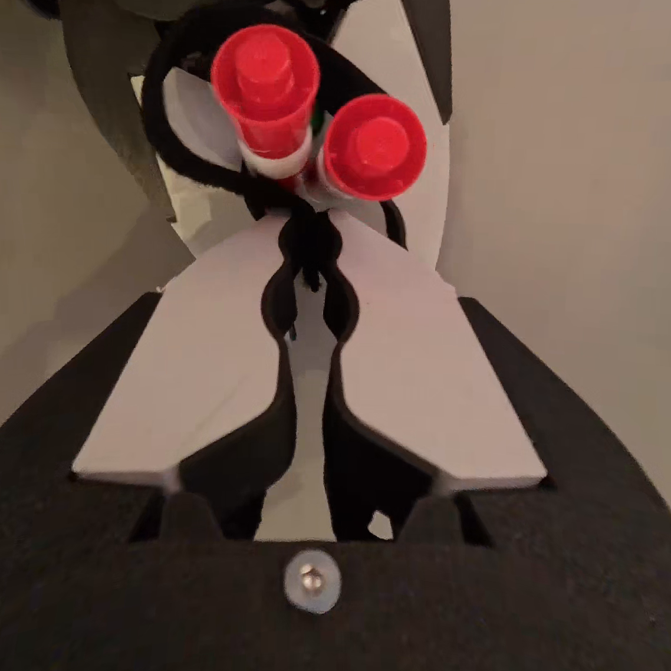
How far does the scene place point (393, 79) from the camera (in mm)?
122

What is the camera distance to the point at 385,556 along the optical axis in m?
0.06

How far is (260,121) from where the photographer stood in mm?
80

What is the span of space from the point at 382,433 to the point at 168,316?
0.04 m

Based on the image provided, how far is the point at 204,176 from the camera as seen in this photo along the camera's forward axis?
0.12m

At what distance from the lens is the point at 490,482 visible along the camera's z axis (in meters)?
0.07

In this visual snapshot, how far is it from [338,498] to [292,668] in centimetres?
18.0

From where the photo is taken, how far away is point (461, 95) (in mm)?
216

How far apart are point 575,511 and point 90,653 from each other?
0.06 m

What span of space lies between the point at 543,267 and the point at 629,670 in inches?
7.67

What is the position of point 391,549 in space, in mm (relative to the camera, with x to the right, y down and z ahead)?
(6, 22, 57)

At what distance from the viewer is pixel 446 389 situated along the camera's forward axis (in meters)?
0.08

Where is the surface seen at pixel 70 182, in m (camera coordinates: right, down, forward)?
(-0.128, -0.076, 0.213)

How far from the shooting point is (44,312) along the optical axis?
0.713 ft

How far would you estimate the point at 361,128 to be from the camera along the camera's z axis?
3.28 inches

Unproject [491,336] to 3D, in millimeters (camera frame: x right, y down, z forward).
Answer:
(28, -1, 88)
